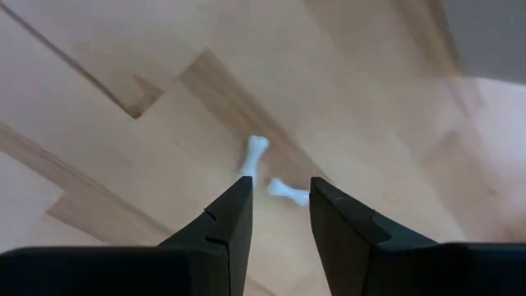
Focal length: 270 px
How far is the fingertip position from the white bone at pixel 278,189 (cm)?
Answer: around 3.0 cm
